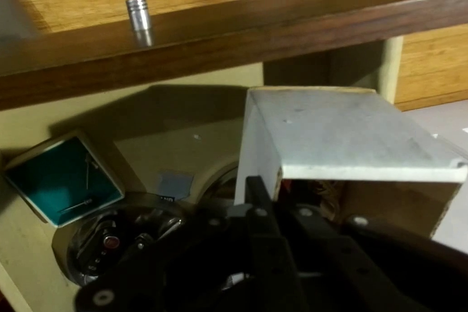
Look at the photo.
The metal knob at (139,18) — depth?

Its depth is about 7.2 in.

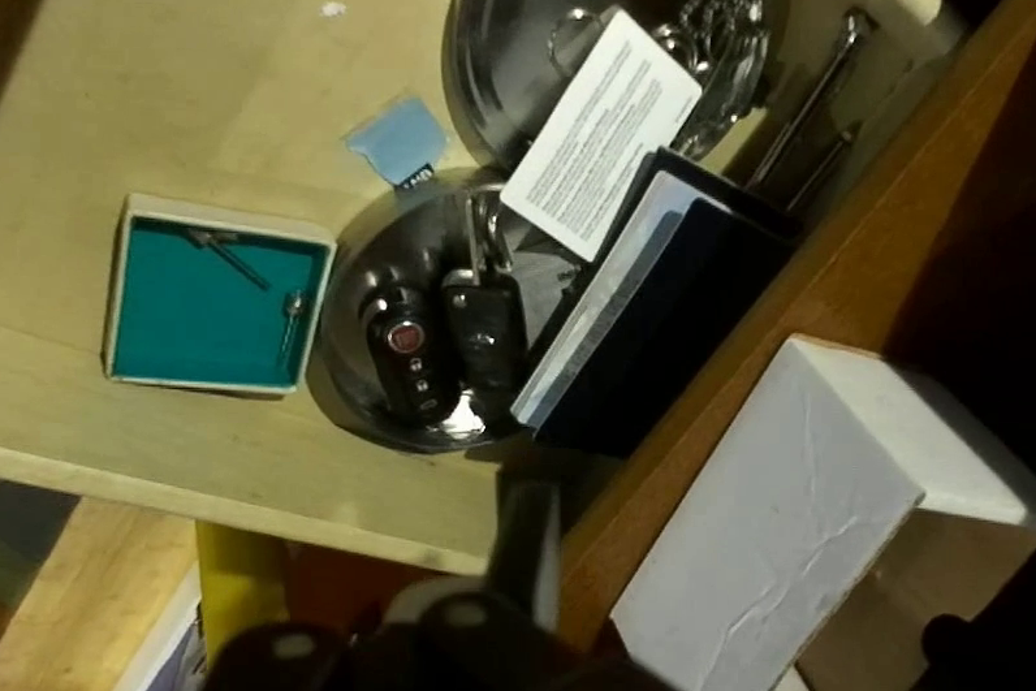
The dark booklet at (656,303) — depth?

Its depth is about 15.6 in.

